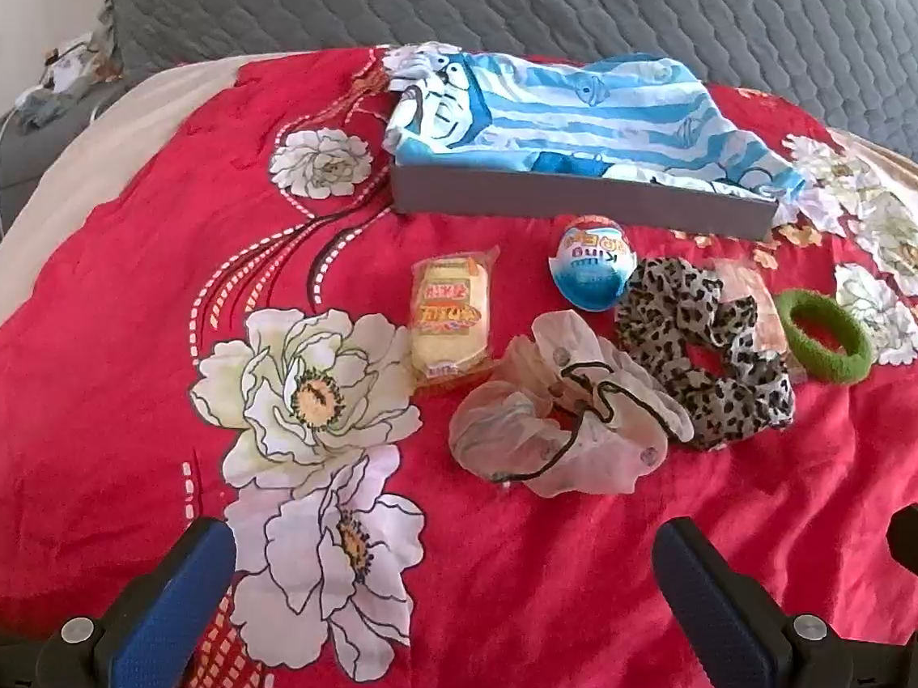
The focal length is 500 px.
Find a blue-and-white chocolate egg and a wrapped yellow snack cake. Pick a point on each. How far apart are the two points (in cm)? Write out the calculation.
Blue-and-white chocolate egg: pixel (593, 266), depth ≈ 26.6 cm
Wrapped yellow snack cake: pixel (447, 317), depth ≈ 25.1 cm
Offset in the image plane ≈ 8.7 cm
Depth offset = 26.6 − 25.1 = 1.5 cm
Distance = √(offset in the image plane² + depth offset²) = √(8.7² + 1.5²) = 8.8 cm
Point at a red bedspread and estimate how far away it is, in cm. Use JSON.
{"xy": [538, 629], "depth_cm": 17.8}
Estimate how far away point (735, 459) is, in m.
0.222
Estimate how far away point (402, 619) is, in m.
0.181
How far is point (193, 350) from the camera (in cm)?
24.0
